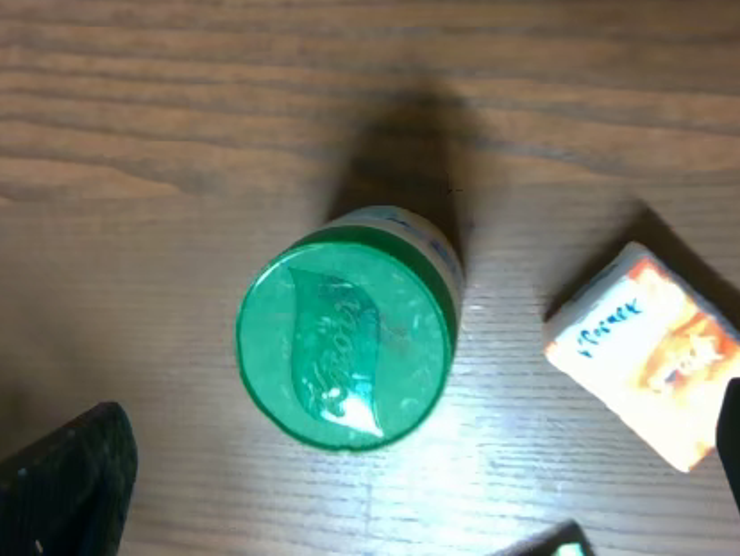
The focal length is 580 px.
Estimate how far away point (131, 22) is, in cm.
24.7
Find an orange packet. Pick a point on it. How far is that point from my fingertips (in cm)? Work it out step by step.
Where the fingertips would meet: at (411, 444), depth ≈ 9.5 cm
Orange packet: at (642, 342), depth ≈ 20.8 cm
Ahead = object depth - fingertip depth = 20.8 - 9.5 = 11.3 cm
Right of the fingertips ≈ 8.3 cm
Down from the fingertips ≈ 0.5 cm
Straight-line distance = √(ahead² + right² + down²) = √(11.3² + 8.3² + 0.5²) = 14.0 cm
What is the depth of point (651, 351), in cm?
20.9
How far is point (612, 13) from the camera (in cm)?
22.3
